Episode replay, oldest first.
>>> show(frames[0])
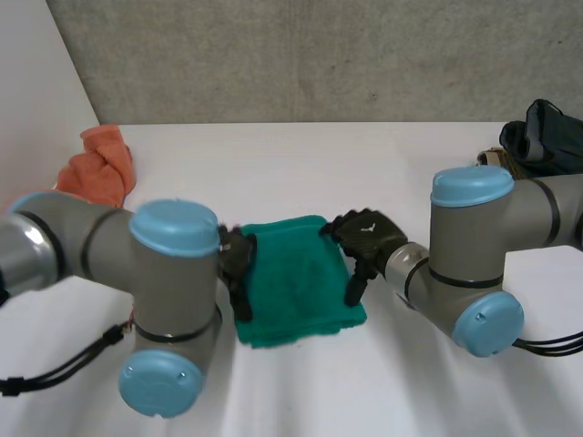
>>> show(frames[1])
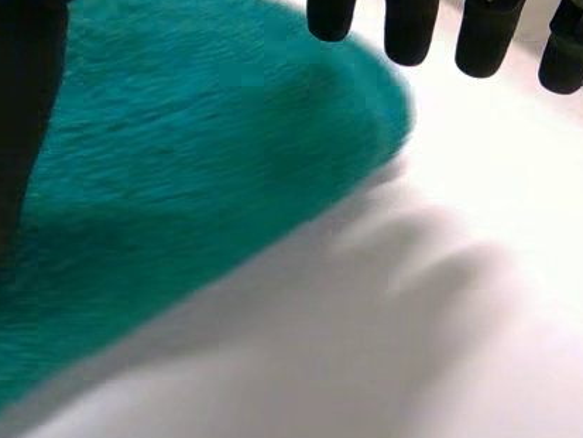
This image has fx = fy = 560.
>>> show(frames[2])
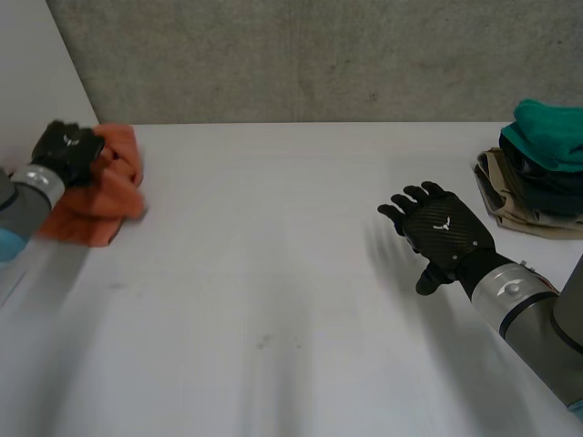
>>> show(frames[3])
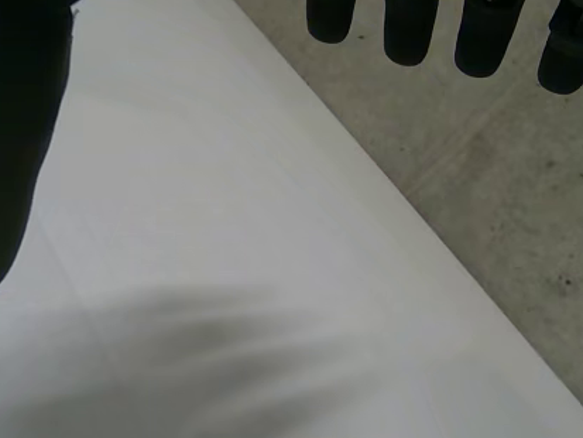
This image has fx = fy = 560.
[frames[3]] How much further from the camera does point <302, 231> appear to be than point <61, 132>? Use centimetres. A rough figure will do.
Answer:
It's 11 centimetres deeper.
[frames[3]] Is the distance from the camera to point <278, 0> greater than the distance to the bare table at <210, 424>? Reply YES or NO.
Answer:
YES
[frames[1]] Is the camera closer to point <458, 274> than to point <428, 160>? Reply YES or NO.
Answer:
YES
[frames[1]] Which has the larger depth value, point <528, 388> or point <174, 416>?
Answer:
I think point <528, 388>.
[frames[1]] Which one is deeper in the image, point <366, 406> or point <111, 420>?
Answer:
Point <366, 406>.
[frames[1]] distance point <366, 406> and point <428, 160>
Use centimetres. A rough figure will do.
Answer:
Somewhere around 16 centimetres.
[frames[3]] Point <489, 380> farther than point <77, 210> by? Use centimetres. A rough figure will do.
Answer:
18 centimetres farther.
